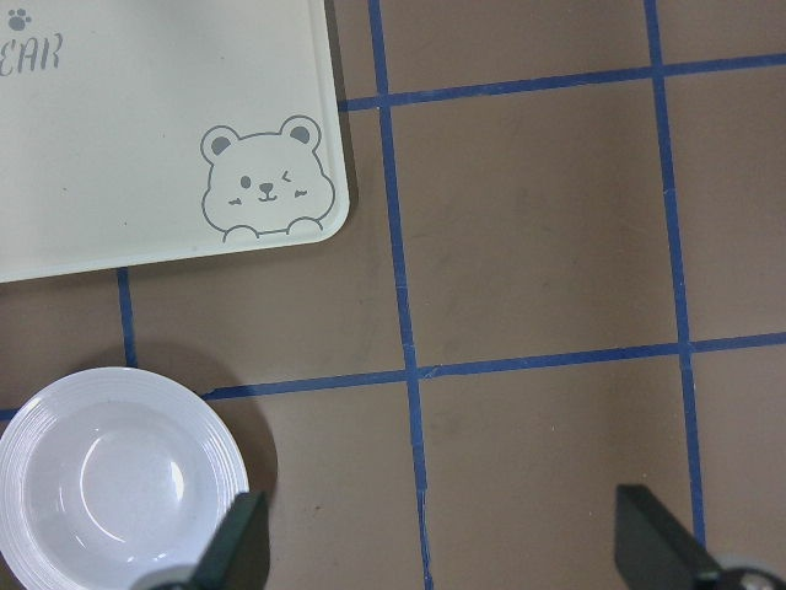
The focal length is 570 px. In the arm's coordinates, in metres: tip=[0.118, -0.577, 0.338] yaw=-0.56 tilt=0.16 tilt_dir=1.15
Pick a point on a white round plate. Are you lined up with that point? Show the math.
White round plate: at (118, 478)
Spot straight below the gripper: (420, 378)
Gap right in the image ≈ -0.267 m
Gap up in the image ≈ -0.084 m
Image right, in the arm's axes = (cos(yaw), sin(yaw)) = (cos(-0.56), sin(-0.56)) = (0.847, -0.531)
Image up, in the arm's axes = (-sin(yaw), cos(yaw)) = (0.531, 0.847)
Move = gap right * image right + gap up * image up = -0.267 * (0.847, -0.531) + (-0.084) * (0.531, 0.847) = (-0.271, 0.071) m
Target = tip + move = (0.118, -0.577) + (-0.271, 0.071) = (-0.153, -0.506) m
Distance to move = sqrt((-0.271)^2 + 0.071^2) = 0.280 m
Lined up (within 0.02 m)? 0.280 >= 0.02, so no
